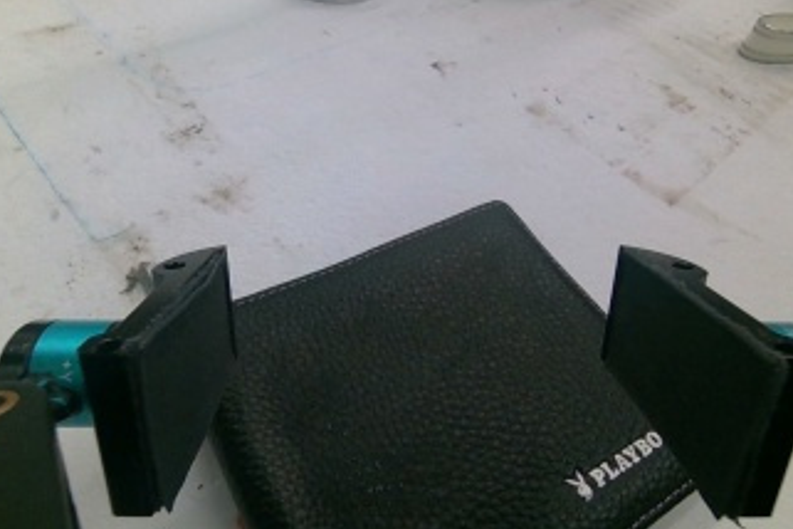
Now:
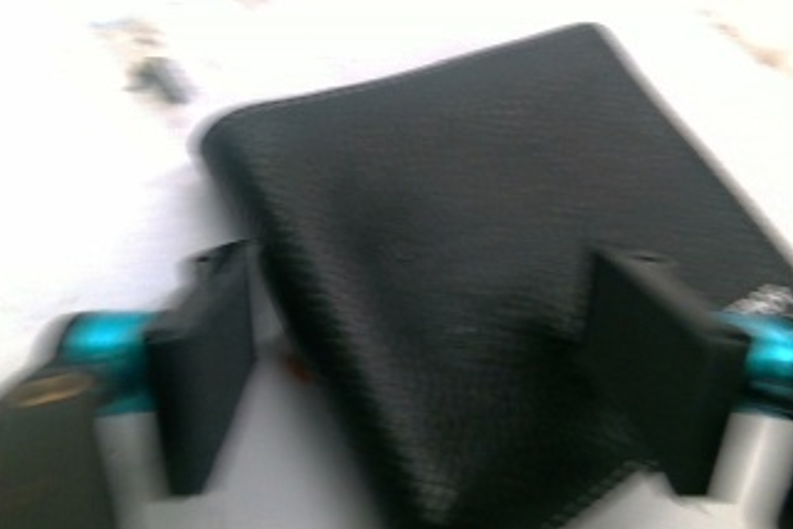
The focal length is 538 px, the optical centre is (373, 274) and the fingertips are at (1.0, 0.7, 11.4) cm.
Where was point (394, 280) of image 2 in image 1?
[316, 450]
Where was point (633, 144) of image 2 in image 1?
[528, 307]
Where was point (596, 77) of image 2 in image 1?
[496, 250]
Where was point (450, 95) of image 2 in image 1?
[369, 280]
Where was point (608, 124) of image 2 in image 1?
[507, 291]
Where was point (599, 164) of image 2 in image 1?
[497, 328]
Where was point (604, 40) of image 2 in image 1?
[504, 216]
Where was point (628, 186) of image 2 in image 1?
[524, 345]
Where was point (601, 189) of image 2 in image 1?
[500, 350]
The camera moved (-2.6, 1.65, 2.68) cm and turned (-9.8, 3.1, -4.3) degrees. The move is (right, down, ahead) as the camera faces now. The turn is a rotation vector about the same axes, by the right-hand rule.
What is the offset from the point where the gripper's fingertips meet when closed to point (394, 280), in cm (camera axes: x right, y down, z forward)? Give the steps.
Match in image 1: (316, 450)
Lens distortion: small
With the camera's turn undone = (316, 450) rotated by (9.8, -3.1, 4.3) degrees = (280, 348)
Parallax in x = 280 - 394 = -114 px
Pixels from centre = 280 - 373 = -93 px
Depth = (focal length · move right - pixels from centre · move ahead) / parallax = (538 · (-2.6) - (-93) · 2.68) / (-114) = (-1398.8 - (-249.24)) / (-114) = -1149.56 / (-114) = 10.1 cm
Right of the camera = (x - centre x) · depth / focal length = (394 - 373) · 10.1 / 538 = 0.4 cm
Down from the camera = (y - centre y) · depth / focal length = (280 - 274) · 10.1 / 538 = 0.1 cm
From the fingertips = (right, down, depth) - fingertips = (0.4, 0.1, 10.1) - (1.0, 0.7, 11.4) = (-0.6, -0.6, -1.3) cm
Between the fingers? yes
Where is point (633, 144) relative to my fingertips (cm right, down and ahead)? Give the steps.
Match in image 1: (528, 307)
Lens distortion: small
With the camera's turn undone = (528, 307) rotated by (9.8, -3.1, 4.3) degrees = (498, 225)
Parallax in x = 498 - 633 = -135 px
Pixels from centre = 498 - 373 = 125 px
Depth = (focal length · move right - pixels from centre · move ahead) / parallax = (538 · (-2.6) - 125 · 2.68) / (-135) = (-1398.8 - 335) / (-135) = -1733.8 / (-135) = 12.8 cm
Right of the camera = (x - centre x) · depth / focal length = (633 - 373) · 12.8 / 538 = 6.2 cm
Down from the camera = (y - centre y) · depth / focal length = (144 - 274) · 12.8 / 538 = -3.1 cm
From the fingertips = (right, down, depth) - fingertips = (6.2, -3.1, 12.8) - (1.0, 0.7, 11.4) = (5.2, -3.8, 1.4) cm
Between the fingers? no
